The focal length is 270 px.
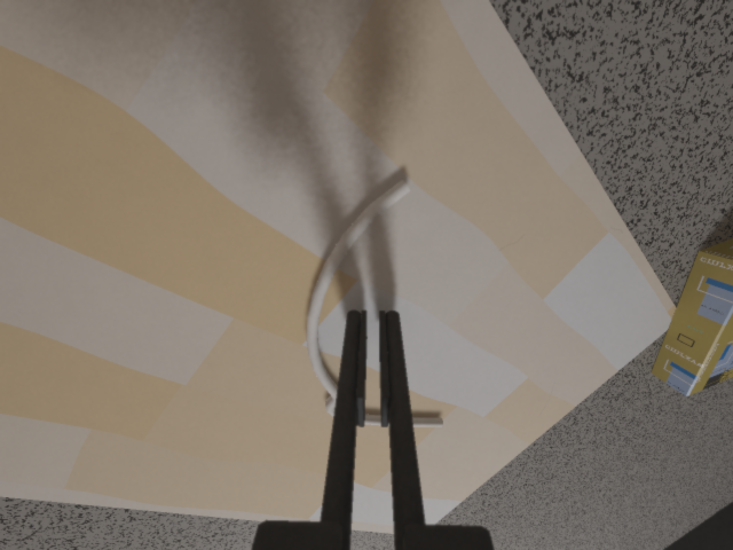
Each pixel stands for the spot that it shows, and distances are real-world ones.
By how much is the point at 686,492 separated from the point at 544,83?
587 mm

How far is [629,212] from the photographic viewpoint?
0.413 feet

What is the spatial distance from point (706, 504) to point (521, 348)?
616mm

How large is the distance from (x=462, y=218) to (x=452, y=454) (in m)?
0.166

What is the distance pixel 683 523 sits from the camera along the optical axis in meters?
0.445

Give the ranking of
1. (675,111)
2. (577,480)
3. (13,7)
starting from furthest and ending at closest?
(577,480), (675,111), (13,7)

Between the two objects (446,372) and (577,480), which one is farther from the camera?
(577,480)

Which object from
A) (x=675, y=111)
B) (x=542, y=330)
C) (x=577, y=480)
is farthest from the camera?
(x=577, y=480)

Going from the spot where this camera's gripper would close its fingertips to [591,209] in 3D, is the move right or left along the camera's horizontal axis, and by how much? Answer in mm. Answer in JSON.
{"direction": "right", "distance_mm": 97}

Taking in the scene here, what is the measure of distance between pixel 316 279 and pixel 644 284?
18.1 cm

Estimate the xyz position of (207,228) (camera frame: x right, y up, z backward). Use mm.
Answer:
(-52, 15, -88)

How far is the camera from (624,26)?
0.295 ft

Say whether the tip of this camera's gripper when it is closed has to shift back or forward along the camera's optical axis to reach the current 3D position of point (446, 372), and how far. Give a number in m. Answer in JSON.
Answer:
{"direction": "forward", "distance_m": 0.031}

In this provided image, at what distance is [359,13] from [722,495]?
78.0 cm

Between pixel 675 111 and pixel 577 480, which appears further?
pixel 577 480

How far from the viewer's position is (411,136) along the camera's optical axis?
8.9cm

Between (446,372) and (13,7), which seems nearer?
(13,7)

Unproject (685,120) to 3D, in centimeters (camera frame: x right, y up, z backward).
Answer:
(13.2, 6.4, -11.1)

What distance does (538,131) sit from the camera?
0.323 feet

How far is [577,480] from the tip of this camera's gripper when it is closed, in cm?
30.3

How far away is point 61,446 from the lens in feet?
0.365

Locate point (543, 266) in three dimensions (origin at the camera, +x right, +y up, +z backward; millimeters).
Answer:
(84, 4, -128)

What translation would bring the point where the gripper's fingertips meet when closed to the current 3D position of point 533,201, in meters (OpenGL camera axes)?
(0.066, 0.051, 0.003)

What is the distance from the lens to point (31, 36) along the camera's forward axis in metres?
0.062

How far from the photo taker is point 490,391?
162mm

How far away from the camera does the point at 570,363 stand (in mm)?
168

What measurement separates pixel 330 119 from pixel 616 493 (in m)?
0.466
